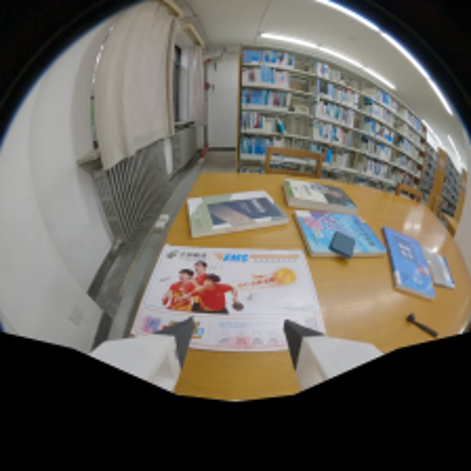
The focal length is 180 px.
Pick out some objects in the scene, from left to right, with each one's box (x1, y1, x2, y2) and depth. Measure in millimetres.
1. white radiator: [172, 124, 198, 170], 2924 mm
2. blue book: [206, 198, 286, 229], 524 mm
3. wooden chair: [265, 147, 328, 179], 1103 mm
4. blue book: [294, 210, 387, 257], 454 mm
5. dark blue square box: [330, 231, 355, 259], 397 mm

